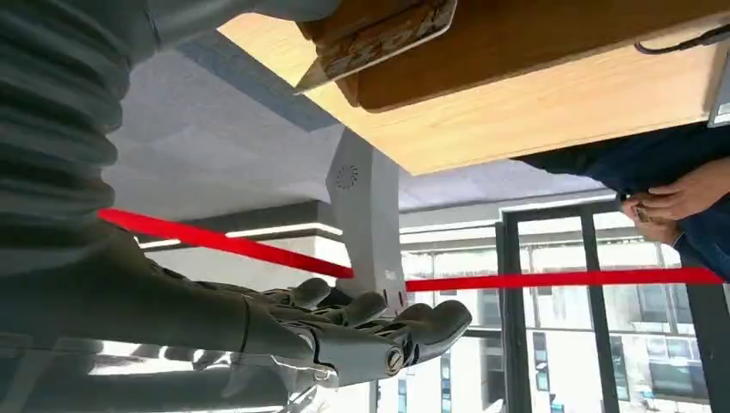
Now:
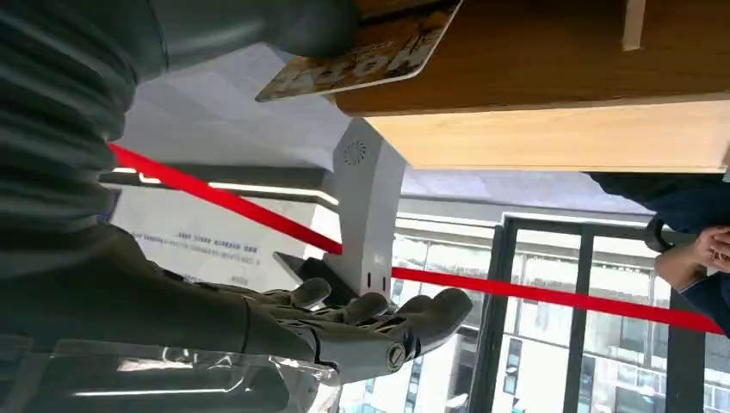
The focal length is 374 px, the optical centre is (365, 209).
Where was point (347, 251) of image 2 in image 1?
[358, 272]
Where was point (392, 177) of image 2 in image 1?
[387, 192]
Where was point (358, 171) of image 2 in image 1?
[354, 193]
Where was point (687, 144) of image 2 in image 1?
[667, 98]
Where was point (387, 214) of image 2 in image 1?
[391, 228]
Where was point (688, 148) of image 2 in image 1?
[668, 102]
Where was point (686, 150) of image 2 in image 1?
[667, 104]
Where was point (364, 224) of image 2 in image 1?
[369, 243]
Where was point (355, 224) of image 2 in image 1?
[361, 244]
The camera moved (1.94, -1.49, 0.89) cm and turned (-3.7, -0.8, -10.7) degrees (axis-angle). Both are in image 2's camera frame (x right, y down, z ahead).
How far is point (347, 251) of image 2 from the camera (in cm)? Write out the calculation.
Same point in image 1: (358, 272)
Lens distortion: small
With the camera's turn undone = (358, 272) rotated by (3.7, 0.8, 10.7) degrees = (354, 246)
Parallax in x = 354 - 347 = 7 px, too small to triangulate
Estimated depth ~ 120.2 cm
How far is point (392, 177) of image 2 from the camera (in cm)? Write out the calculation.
Same point in image 1: (387, 192)
Lens distortion: small
With the camera's turn undone = (387, 192) rotated by (3.7, 0.8, 10.7) degrees = (397, 173)
Parallax in x = 397 - 392 = 5 px, too small to triangulate
Estimated depth ~ 130.5 cm
